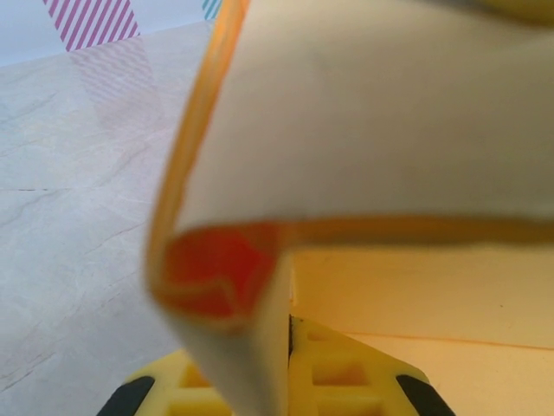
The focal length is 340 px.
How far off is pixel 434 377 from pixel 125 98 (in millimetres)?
272

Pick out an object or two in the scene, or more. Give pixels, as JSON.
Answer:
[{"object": "upright card panel", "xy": [372, 130]}]

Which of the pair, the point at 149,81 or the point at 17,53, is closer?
the point at 149,81

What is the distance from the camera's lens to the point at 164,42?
367 millimetres

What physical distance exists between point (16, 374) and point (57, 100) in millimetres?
238

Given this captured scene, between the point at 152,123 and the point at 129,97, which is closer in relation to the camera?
the point at 152,123

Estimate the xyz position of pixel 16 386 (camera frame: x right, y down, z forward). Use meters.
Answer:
(-0.083, 0.058, 0.109)

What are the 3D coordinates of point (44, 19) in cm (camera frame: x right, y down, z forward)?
(-25.0, -20.8, 36.9)

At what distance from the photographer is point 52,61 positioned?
0.351 meters

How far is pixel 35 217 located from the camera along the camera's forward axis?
0.171 meters

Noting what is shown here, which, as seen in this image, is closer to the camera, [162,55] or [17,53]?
[162,55]

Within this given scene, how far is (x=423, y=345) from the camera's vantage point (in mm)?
106

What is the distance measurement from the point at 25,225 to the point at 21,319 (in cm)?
5.8

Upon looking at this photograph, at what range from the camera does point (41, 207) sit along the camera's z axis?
176 mm

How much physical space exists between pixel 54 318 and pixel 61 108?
200mm

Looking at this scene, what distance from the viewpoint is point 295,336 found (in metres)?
0.077

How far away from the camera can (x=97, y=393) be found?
0.346ft

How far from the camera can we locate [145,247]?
15.0 cm
